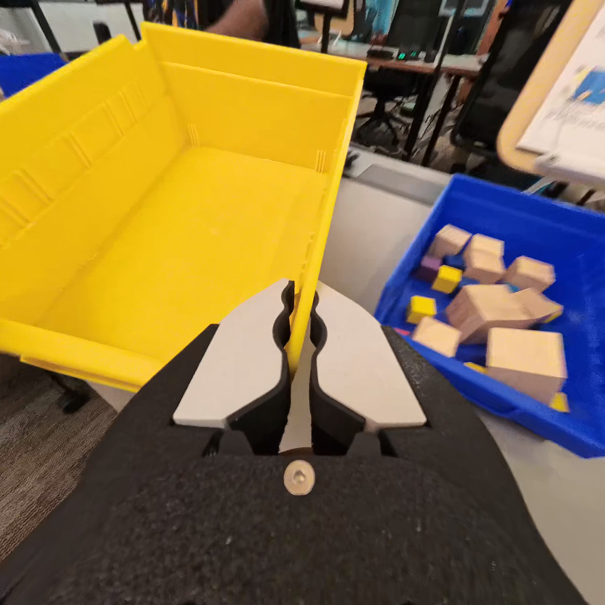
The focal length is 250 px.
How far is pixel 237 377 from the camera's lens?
2.91 inches

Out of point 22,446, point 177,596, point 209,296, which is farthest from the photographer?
point 22,446

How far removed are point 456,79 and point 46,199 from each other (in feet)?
8.66

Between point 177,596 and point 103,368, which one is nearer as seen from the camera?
point 177,596

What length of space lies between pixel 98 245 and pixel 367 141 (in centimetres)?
292.9

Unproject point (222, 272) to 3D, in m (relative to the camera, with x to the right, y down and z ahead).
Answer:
(-0.072, -0.027, 0.226)

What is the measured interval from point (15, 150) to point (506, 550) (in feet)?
0.93

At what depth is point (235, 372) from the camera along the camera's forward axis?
0.247 feet

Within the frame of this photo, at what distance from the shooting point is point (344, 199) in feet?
1.70

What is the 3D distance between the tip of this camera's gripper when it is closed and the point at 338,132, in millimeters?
213

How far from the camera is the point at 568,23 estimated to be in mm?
328

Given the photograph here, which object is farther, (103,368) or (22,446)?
(22,446)

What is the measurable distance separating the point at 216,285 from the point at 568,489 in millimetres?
354

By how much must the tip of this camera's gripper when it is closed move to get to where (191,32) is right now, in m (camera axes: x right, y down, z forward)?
(-0.099, -0.233, 0.086)

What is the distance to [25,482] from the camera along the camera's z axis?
0.74 metres

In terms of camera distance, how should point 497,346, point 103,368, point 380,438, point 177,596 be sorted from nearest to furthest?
point 177,596 < point 380,438 < point 103,368 < point 497,346

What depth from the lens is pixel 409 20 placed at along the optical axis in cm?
235.3

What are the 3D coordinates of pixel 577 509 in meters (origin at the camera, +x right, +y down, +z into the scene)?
(0.230, 0.173, 0.212)

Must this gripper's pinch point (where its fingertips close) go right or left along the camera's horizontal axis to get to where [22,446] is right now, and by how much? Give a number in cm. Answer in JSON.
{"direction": "left", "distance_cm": 87.8}

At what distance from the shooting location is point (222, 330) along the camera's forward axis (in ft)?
0.30

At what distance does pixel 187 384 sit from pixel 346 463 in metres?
0.05

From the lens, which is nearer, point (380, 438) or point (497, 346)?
point (380, 438)

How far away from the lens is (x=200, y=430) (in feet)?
0.20

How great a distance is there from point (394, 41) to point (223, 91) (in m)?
3.28

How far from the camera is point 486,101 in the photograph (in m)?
1.34

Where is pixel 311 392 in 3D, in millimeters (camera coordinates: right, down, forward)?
(3, 27, 76)

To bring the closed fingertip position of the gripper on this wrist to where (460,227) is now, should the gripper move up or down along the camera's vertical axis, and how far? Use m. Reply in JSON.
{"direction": "up", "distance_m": 0.112}
